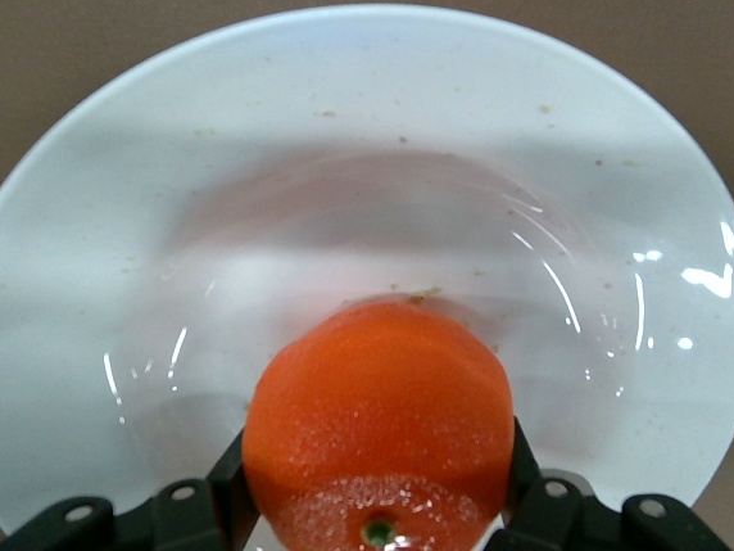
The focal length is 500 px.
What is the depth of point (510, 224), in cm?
15.6
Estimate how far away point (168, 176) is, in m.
0.125
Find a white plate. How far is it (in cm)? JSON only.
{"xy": [615, 193], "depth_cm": 13.3}
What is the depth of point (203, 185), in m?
0.130
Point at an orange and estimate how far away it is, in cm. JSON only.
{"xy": [379, 429], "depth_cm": 11.1}
